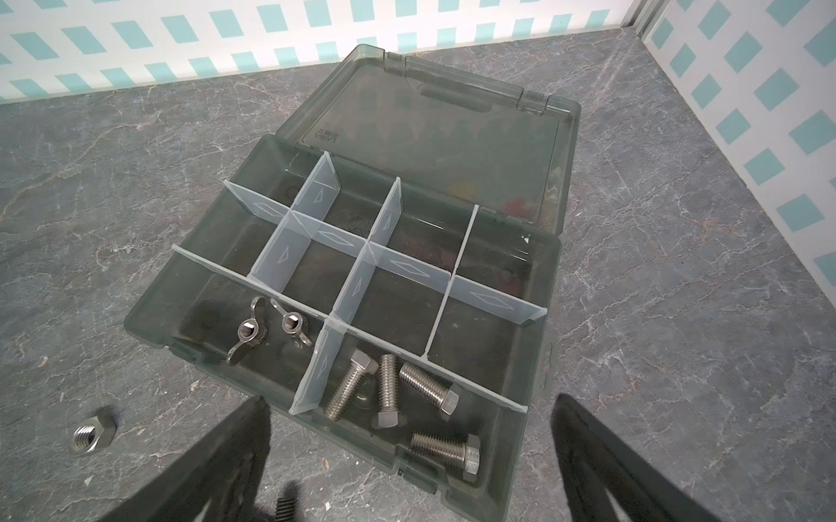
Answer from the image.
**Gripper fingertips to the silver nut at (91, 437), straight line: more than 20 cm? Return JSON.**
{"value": true}

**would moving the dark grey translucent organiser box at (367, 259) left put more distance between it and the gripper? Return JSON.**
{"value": true}

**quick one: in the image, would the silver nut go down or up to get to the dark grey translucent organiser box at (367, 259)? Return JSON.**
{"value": "up"}

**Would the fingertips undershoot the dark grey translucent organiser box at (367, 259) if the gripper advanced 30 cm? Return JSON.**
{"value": false}

